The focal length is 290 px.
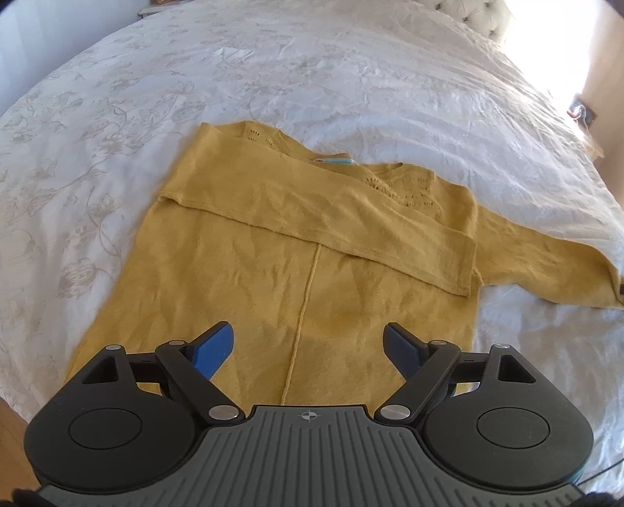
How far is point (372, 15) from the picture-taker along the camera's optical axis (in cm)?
86.7

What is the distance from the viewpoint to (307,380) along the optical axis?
0.24 metres

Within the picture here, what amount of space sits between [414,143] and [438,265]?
0.721 ft

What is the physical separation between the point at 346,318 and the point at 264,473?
23.1 centimetres

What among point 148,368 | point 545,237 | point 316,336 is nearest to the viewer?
point 148,368

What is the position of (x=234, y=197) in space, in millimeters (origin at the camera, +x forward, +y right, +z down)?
(325, -87, -74)

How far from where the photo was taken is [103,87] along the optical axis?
433mm

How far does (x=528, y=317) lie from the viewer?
0.30 meters

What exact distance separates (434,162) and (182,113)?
41.0 cm

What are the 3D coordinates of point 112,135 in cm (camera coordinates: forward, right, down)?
(35.6, -31.7, -20.1)

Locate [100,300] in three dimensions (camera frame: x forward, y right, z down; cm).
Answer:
(24.3, -21.8, 4.2)

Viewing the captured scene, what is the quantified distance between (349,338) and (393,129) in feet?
1.16

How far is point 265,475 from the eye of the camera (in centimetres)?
4.3

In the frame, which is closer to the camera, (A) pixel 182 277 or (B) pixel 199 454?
(B) pixel 199 454

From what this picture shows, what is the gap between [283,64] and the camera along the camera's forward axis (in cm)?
51.8

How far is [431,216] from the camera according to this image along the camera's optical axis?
35.7 centimetres

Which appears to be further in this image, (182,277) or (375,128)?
(375,128)

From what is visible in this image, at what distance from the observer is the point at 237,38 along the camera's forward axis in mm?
586

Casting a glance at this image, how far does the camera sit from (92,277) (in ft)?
0.83

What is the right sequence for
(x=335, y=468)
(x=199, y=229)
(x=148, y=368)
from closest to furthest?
(x=335, y=468) → (x=148, y=368) → (x=199, y=229)

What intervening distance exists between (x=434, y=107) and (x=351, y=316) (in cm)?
50.0

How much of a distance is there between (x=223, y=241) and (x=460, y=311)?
0.882 feet

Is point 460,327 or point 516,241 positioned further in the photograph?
point 516,241
